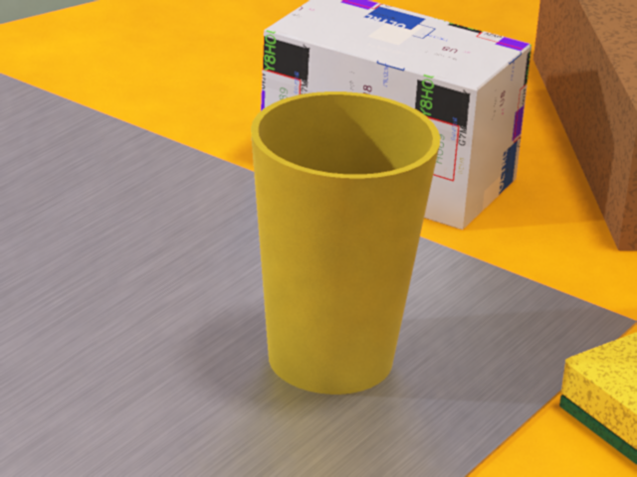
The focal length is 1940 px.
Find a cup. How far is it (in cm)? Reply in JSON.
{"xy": [338, 232], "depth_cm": 76.4}
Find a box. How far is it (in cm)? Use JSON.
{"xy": [420, 77], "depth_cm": 91.7}
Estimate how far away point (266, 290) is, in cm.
80.7
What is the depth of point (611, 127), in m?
0.944
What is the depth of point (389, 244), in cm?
77.5
